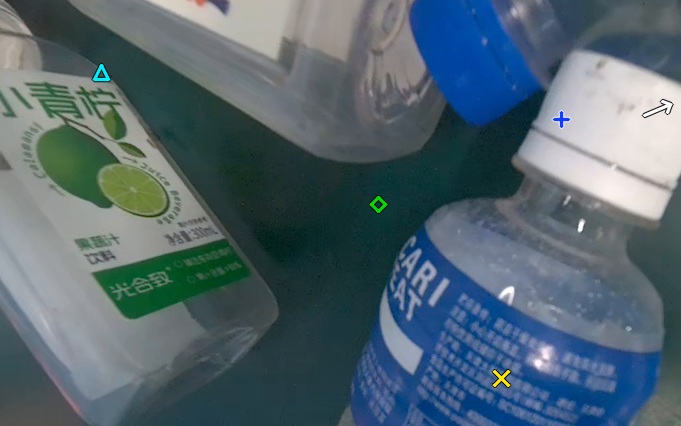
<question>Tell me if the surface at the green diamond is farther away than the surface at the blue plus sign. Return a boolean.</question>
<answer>true</answer>
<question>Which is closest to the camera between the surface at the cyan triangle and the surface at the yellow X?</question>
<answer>the surface at the yellow X</answer>
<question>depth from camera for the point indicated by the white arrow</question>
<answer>7.9 cm</answer>
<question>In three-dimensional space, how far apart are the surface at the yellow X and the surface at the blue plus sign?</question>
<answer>4.8 cm</answer>
